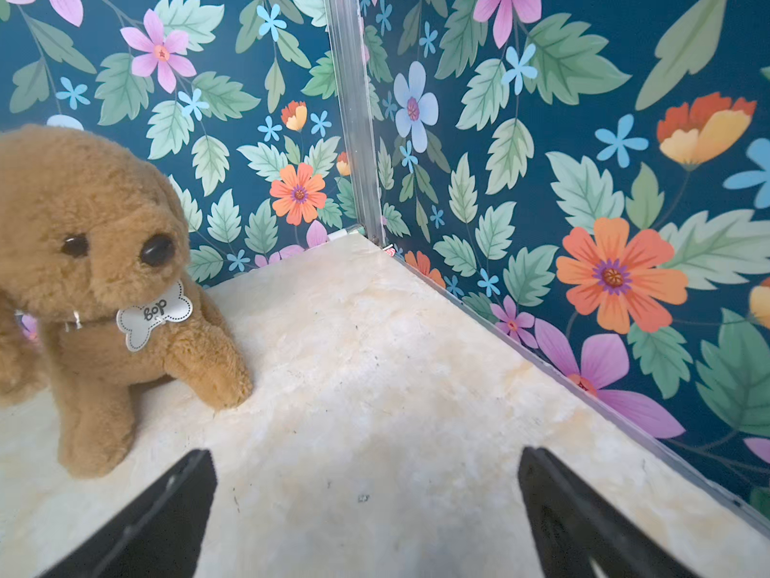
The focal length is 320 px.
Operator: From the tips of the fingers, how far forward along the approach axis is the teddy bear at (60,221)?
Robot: Approximately 11.3 cm.
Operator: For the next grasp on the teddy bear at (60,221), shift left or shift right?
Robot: Left.
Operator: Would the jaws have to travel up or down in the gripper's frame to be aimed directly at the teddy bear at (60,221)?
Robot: Up.
